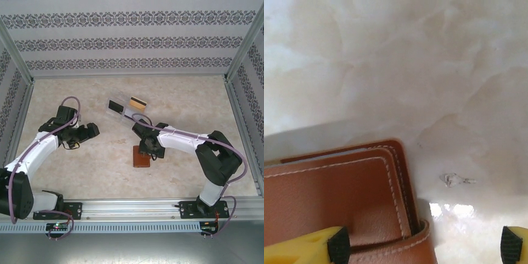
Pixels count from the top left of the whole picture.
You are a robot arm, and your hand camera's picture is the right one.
Operator: What's the distance between the gripper's fingertips and the card holder at [320, 197]? [m] Format: JSON
Robot: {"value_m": 0.046}
